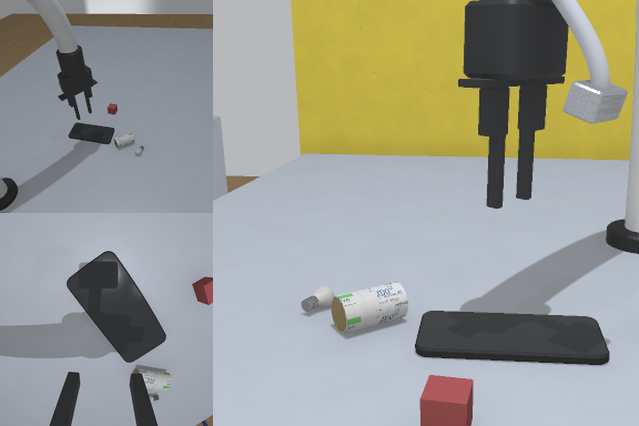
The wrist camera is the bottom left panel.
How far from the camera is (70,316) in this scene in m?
0.195

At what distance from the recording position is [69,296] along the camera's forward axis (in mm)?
186

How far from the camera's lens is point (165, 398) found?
253mm

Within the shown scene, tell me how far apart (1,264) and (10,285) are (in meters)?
0.041

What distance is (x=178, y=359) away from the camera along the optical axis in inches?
8.73

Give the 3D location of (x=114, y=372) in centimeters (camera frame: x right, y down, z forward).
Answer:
(1.4, 8.9, 22.6)

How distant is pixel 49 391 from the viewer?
9.50 inches

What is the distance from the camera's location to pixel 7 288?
0.179 m

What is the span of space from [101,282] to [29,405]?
0.323 m

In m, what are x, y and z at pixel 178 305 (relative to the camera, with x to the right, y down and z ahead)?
(0.109, -0.020, 0.192)

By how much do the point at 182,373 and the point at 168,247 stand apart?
0.737ft

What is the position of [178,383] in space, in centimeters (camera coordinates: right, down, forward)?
(14.6, 13.0, 24.1)

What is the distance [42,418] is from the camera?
276 mm

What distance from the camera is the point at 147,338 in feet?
0.650

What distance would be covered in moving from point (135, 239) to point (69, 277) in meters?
0.102

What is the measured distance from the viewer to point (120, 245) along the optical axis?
6.55 inches

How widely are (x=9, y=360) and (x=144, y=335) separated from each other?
0.811 ft
